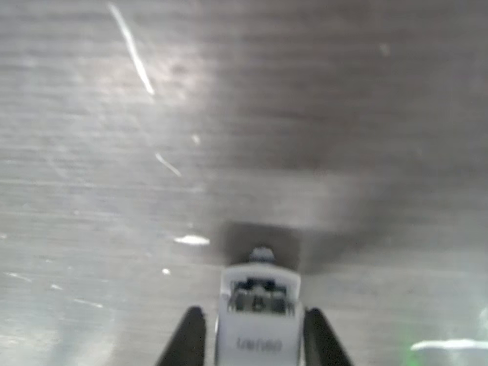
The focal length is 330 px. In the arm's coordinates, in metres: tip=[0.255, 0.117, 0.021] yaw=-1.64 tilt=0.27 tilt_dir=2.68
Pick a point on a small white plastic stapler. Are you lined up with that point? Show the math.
Small white plastic stapler: at (259, 343)
Spot straight below the gripper: (266, 323)
Offset right in the image: about -0.001 m
Offset up in the image: about 0.009 m (measured parallel to the ground, though from here the point appears below the landing spot)
Image right, in the arm's axes = (cos(yaw), sin(yaw)) = (cos(-1.64), sin(-1.64)) = (-0.069, -0.998)
Image up, in the arm's axes = (-sin(yaw), cos(yaw)) = (0.998, -0.069)
Move = offset right * image right + offset up * image up = -0.001 * (-0.069, -0.998) + 0.009 * (0.998, -0.069) = (0.009, 0.000) m
Target = tip + move = (0.255, 0.117) + (0.009, 0.000) = (0.264, 0.117) m
Length of the move = sqrt(0.009^2 + 0.000^2) = 0.009 m
Lined up (within 0.02 m)? 0.009 < 0.02, so yes
